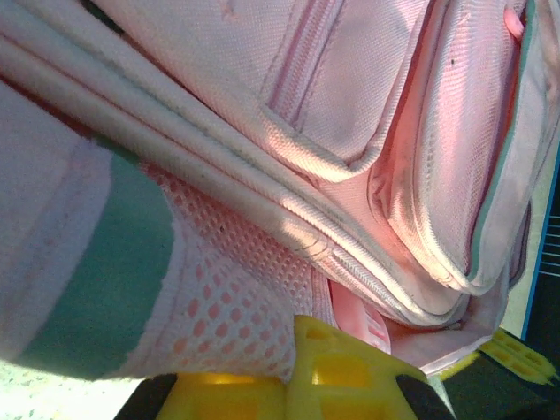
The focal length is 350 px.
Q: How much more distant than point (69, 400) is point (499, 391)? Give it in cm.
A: Point (499, 391) is 5.2 centimetres farther back.
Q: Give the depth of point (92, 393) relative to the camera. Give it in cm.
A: Depth: 14.6 centimetres.
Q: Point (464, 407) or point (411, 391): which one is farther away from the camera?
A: I think point (464, 407).
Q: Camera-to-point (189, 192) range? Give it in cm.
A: It's about 8.0 centimetres away.
